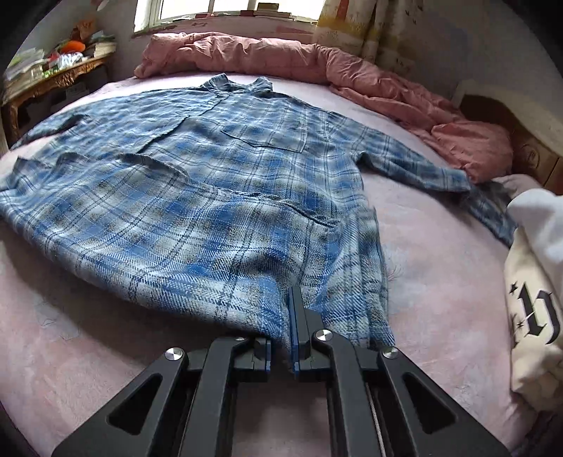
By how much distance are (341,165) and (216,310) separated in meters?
0.23

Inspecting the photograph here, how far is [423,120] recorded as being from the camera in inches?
20.45

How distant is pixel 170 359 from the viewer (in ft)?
0.20

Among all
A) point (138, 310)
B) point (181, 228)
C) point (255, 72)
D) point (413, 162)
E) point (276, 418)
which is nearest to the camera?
point (276, 418)

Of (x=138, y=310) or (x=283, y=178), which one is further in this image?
(x=283, y=178)

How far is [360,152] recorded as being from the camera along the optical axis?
0.885ft

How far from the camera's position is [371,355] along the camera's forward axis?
0.228ft

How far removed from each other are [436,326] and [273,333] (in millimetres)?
132

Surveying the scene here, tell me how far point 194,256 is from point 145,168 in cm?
11.2

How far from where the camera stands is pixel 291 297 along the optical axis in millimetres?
109

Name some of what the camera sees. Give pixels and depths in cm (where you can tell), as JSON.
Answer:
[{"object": "pink duvet", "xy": [282, 56], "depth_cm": 69.3}, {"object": "white garment", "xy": [535, 281]}]

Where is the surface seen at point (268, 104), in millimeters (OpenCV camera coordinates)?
(-28, -288, 410)

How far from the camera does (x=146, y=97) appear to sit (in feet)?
1.28

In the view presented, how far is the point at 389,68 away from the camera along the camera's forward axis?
2.530 ft

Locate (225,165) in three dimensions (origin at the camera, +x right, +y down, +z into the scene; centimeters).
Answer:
(-6.0, -7.6, 21.7)

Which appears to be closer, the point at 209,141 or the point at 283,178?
the point at 283,178

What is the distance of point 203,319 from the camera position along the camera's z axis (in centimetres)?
8.6

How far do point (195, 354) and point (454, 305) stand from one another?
201mm
